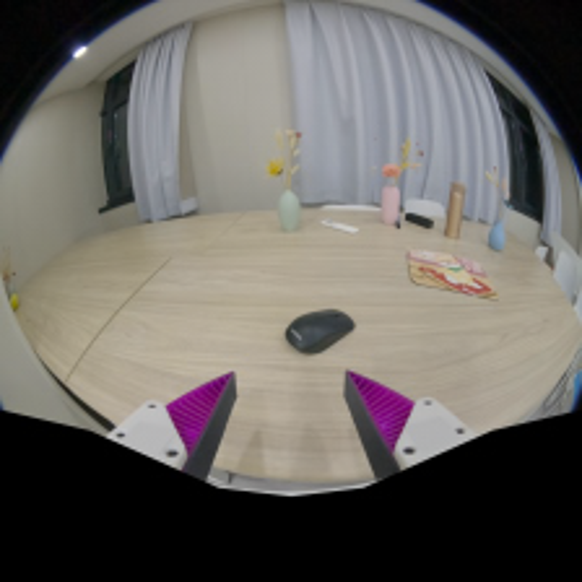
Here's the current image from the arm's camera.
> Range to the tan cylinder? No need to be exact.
23 inches
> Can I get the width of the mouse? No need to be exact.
2 inches
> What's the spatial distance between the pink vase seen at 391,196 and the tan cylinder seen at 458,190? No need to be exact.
11 inches
